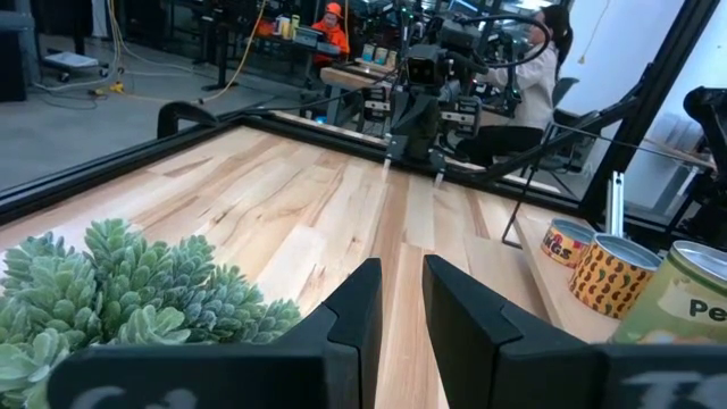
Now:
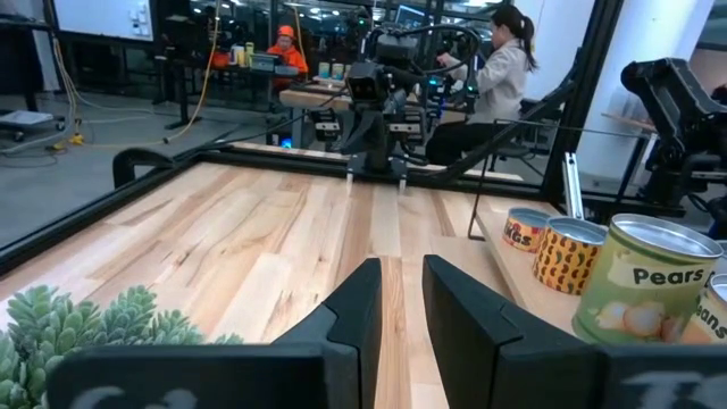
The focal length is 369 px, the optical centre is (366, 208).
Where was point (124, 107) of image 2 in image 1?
[165, 62]
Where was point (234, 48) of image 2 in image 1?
[280, 18]
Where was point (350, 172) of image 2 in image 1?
[388, 157]
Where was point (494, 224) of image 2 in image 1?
[533, 232]
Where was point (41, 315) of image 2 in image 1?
[115, 248]
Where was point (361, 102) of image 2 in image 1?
[417, 85]
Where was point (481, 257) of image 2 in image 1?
[513, 263]
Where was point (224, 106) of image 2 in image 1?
[260, 75]
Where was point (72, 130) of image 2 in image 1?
[114, 78]
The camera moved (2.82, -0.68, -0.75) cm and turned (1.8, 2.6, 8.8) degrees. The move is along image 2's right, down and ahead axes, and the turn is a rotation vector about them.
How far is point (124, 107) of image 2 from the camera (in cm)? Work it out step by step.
Same point in image 1: (165, 62)
Lens distortion: small
Corrected for the turn = (165, 62) rotated by (-1.8, -2.6, -8.8) degrees = (125, 106)
Disparity in x = 125 - 124 = 1 px, too small to triangulate
Estimated depth ~ 445.0 cm
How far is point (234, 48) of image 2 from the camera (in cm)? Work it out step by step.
Same point in image 1: (280, 18)
Lens distortion: small
Corrected for the turn = (280, 18) rotated by (-1.8, -2.6, -8.8) degrees = (236, 47)
Disparity in x = 236 - 234 = 2 px, too small to triangulate
Estimated depth ~ 344.1 cm
